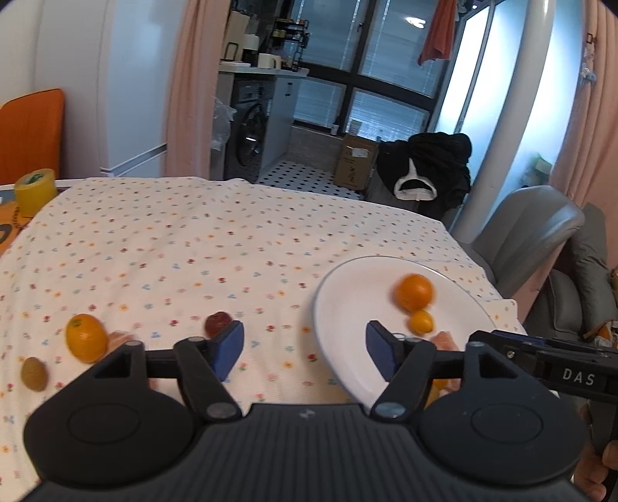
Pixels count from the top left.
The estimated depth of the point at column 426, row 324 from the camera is 268 millimeters.
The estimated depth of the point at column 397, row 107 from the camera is 2343 millimeters.
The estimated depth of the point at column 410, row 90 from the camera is 2193 millimeters.
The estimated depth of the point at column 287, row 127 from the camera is 2477 millimeters.
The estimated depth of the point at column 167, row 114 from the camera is 936 millimeters.
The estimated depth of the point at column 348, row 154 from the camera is 2347 millimeters.
